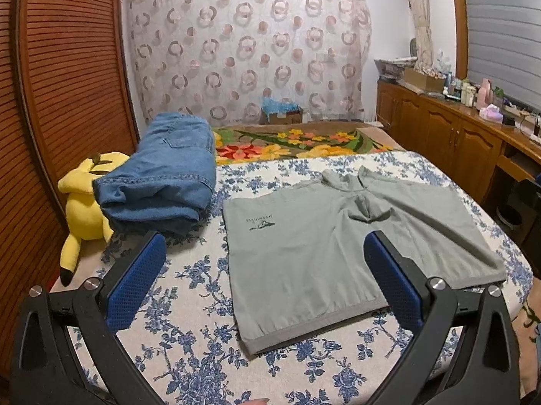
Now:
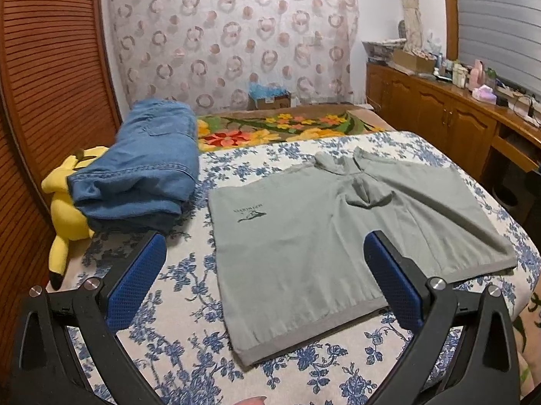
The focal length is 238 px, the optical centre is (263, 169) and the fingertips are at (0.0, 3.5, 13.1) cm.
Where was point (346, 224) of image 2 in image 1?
[346, 236]
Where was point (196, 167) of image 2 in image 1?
[214, 179]
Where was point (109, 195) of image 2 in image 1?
[133, 199]
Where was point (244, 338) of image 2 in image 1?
[251, 330]
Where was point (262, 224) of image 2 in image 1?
[271, 232]
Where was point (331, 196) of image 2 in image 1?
[334, 211]
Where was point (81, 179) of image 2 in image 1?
[107, 183]
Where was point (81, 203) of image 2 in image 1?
[108, 205]
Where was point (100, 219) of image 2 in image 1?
[124, 221]
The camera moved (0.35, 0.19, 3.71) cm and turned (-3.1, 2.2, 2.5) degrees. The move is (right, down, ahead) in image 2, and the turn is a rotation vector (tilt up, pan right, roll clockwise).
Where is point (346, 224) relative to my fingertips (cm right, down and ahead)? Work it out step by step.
Same point in image 1: (346, 236)
Lens distortion: small
With the camera's turn undone = (346, 236) rotated by (3.1, -2.2, -2.5) degrees = (337, 218)
Disparity in x = 337 - 346 = -9 px, too small to triangulate
Estimated depth ≈ 30.0 cm
Right of the camera ≈ 11.0 cm
Down from the camera ≈ 7.4 cm
From the fingertips = (right, down, depth) - fingertips = (11.0, 7.4, 30.0) - (0.0, 3.5, 13.1) = (11.0, 3.9, 16.9) cm
Between the fingers? no
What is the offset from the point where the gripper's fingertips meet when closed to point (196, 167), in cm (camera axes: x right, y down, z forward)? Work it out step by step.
Same point in image 1: (214, 179)
Lens distortion: small
With the camera's turn undone = (214, 179) rotated by (3.1, -2.2, -2.5) degrees = (205, 168)
Disparity in x = 205 - 196 = 9 px, too small to triangulate
Estimated depth ≈ 33.8 cm
Right of the camera ≈ -9.8 cm
Down from the camera ≈ -0.4 cm
From the fingertips = (right, down, depth) - fingertips = (-9.8, -0.4, 33.8) - (0.0, 3.5, 13.1) = (-9.8, -3.9, 20.7) cm
Between the fingers? no
